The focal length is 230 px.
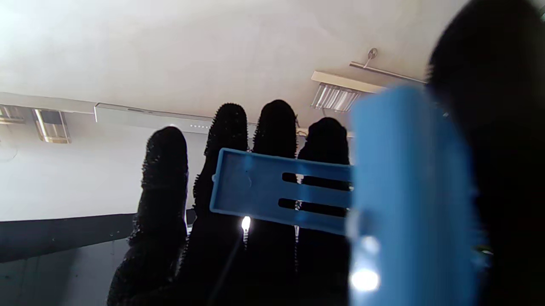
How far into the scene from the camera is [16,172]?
0.626m

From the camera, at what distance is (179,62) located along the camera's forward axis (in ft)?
1.804

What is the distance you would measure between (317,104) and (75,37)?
64.0cm

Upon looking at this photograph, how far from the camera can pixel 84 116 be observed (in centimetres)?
56.3

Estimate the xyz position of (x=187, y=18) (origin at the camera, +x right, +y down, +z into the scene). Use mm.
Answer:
(-164, -285, 492)

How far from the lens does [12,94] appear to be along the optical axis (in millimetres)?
488

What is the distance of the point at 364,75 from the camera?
2.406ft

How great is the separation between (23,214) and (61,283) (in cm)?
154.1

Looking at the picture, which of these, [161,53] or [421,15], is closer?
[161,53]

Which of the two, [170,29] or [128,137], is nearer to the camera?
[170,29]

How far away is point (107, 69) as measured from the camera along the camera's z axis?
0.514 m

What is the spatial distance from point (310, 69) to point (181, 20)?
14.03 inches

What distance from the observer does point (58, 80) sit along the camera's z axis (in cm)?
50.0

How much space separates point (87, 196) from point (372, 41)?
1.019 m

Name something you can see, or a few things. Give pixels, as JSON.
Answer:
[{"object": "blue clip", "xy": [408, 203]}]

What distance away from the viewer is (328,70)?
2.248 ft

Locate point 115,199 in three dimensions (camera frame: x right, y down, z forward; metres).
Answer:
(-0.530, 0.171, 0.822)

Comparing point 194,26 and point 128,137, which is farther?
point 128,137
